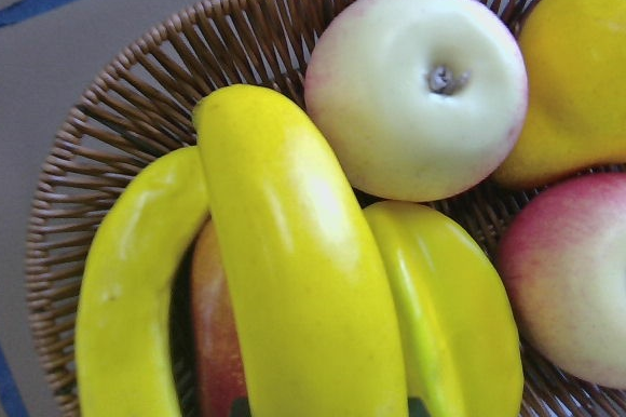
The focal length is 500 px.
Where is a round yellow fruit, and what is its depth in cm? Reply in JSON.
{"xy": [572, 41], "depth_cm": 18.3}
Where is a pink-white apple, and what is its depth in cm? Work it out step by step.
Pixel: (562, 249)
Opposite edges: (561, 183), (561, 367)
Size in the image = 367 - 183 = 184 px
Physical size ≈ 7.5 cm
Distance from the camera = focal length × physical size / size in the image = 500 × 7.5 / 184 = 20.4 cm
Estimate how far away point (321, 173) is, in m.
0.125
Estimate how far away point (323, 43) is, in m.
0.194
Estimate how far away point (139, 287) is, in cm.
15.4
